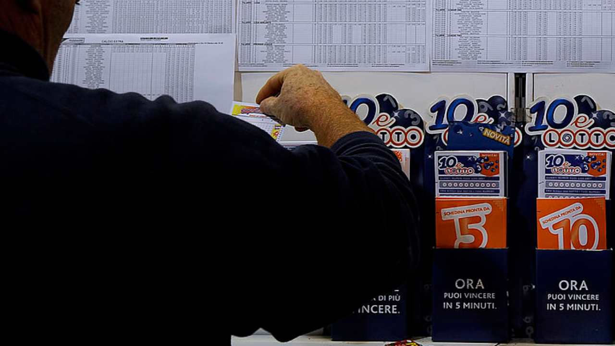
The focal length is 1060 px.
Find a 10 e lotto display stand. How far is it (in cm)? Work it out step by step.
Pixel: (470, 239)
Edges: (469, 340), (474, 124)
Span in the image = sqrt((474 - 469)**2 + (340 - 124)**2) = 216 px
Physical span ~ 25.7 cm
Distance = focal length * physical span / span in the image = 1060 * 25.7 / 216 = 126.1 cm
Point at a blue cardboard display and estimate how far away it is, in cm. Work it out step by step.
Pixel: (573, 296)
Edges: (573, 343), (575, 251)
Span in the image = sqrt((575 - 573)**2 + (343 - 251)**2) = 92 px
Physical span ~ 10.9 cm
Distance = focal length * physical span / span in the image = 1060 * 10.9 / 92 = 125.6 cm
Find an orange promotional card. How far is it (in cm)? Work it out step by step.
Pixel: (571, 223)
Edges: (537, 222), (606, 224)
Span in the image = sqrt((606 - 537)**2 + (224 - 222)**2) = 69 px
Physical span ~ 8.1 cm
Distance = focal length * physical span / span in the image = 1060 * 8.1 / 69 = 124.4 cm
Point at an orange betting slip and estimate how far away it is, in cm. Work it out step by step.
Pixel: (470, 222)
Edges: (435, 222), (505, 223)
Span in the image = sqrt((505 - 435)**2 + (223 - 222)**2) = 70 px
Physical span ~ 8.3 cm
Distance = focal length * physical span / span in the image = 1060 * 8.3 / 70 = 125.7 cm
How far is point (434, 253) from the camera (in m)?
1.271
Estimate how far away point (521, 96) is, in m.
1.457
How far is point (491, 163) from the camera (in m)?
1.271
